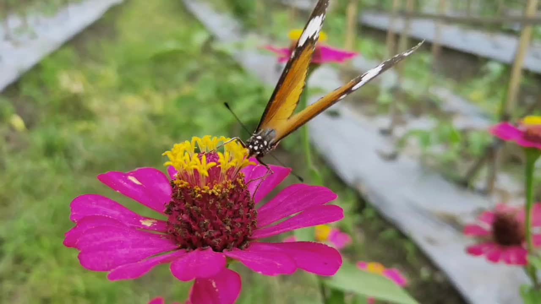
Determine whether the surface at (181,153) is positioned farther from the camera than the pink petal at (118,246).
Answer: Yes.
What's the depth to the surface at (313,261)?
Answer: Depth: 11.9 cm.
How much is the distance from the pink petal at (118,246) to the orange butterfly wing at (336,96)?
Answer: Just about 5.3 cm.
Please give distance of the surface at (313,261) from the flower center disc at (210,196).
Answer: Just about 3.2 cm.
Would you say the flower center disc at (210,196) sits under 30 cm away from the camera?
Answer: Yes.
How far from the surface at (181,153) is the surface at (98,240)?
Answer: About 3.0 cm.
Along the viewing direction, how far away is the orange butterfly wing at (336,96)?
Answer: 13.7 cm from the camera.
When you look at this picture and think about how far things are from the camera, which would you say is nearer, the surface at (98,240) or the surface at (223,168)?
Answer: Pretty sure it's the surface at (98,240).
